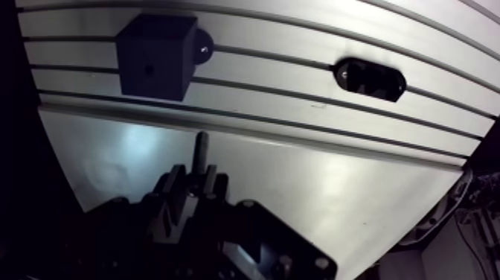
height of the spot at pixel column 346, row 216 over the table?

about 0.0 cm

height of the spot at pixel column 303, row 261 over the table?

about 28.1 cm

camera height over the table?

about 32.7 cm

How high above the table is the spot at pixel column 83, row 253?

about 28.6 cm

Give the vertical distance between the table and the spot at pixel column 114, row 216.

about 26.3 cm

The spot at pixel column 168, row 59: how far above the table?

about 7.0 cm

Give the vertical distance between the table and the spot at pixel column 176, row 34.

about 5.6 cm

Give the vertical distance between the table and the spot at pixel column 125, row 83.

about 6.9 cm

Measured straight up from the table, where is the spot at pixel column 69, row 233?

about 28.0 cm

